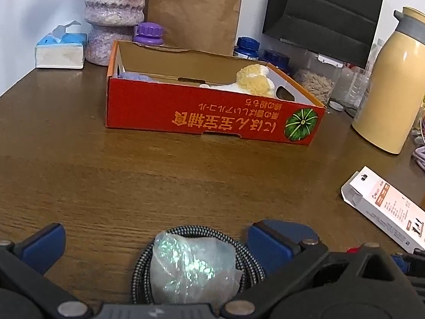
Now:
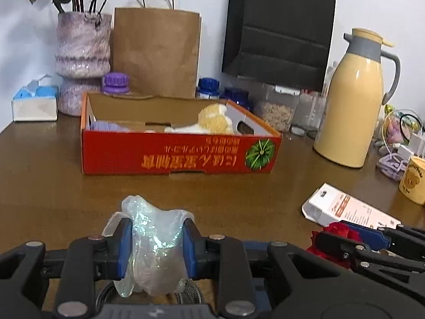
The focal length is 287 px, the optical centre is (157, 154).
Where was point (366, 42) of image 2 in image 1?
[416, 24]
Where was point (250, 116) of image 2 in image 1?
[291, 82]
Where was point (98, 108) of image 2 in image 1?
[128, 57]
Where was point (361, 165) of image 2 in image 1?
[398, 152]
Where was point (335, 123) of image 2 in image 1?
[377, 103]
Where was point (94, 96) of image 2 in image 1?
[125, 45]
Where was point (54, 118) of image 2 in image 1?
[80, 66]
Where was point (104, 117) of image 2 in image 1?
[134, 68]
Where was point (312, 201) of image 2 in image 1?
[352, 183]
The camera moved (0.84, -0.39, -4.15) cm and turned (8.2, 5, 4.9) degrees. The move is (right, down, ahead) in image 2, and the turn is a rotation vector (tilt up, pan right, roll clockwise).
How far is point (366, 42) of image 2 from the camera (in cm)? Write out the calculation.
In image 1: (416, 24)
Lens distortion: too large to triangulate
Depth ≈ 46.2 cm
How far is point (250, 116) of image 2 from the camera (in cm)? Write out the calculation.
In image 1: (291, 82)
Lens distortion: too large to triangulate
Depth ≈ 55.1 cm
